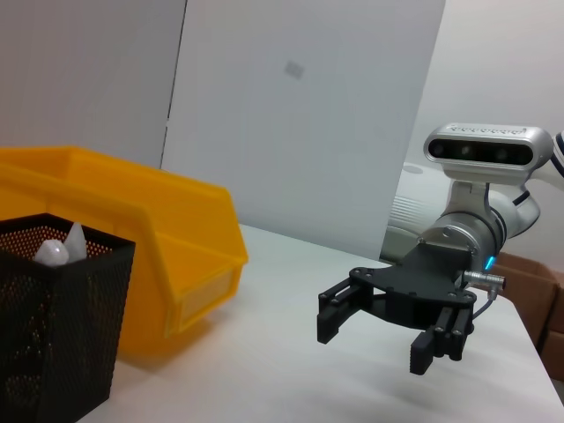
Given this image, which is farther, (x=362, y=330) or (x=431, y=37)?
(x=431, y=37)

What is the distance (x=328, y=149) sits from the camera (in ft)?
2.900

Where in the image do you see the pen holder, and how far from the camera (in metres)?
(52, 335), 0.285 metres

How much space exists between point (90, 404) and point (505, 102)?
2759mm

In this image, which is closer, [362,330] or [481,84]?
[362,330]

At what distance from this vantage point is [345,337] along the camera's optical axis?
54.0cm

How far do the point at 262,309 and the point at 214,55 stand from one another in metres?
0.498

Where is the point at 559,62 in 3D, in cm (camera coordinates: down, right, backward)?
(-73.4, 136.6, -261.3)

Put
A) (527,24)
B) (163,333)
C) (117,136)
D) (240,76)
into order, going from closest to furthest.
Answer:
(163,333) → (117,136) → (240,76) → (527,24)

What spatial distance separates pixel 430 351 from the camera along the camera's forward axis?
0.333 metres

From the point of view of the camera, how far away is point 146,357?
1.395 ft

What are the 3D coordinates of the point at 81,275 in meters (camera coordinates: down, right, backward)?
(0.033, -0.105, -0.293)

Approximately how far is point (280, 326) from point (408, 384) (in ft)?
0.435

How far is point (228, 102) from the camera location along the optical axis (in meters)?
0.903

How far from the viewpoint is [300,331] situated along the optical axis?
52.9 cm

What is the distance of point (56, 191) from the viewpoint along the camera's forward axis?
0.413 meters

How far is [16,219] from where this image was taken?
13.26 inches

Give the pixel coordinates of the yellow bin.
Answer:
[166,256]

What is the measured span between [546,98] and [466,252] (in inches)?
102.01
